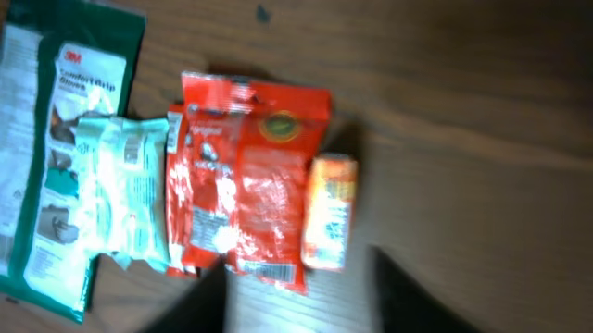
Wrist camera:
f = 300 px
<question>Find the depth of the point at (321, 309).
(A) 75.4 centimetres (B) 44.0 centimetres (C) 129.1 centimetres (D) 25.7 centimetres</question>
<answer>(D)</answer>
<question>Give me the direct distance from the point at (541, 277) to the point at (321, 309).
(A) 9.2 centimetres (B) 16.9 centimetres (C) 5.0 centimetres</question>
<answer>(B)</answer>
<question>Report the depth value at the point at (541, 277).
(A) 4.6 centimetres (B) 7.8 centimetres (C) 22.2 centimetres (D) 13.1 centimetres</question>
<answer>(C)</answer>
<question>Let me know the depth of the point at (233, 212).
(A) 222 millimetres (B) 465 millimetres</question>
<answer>(A)</answer>
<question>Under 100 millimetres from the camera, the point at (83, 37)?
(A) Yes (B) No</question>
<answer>(B)</answer>
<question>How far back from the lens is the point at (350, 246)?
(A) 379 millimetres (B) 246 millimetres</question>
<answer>(B)</answer>
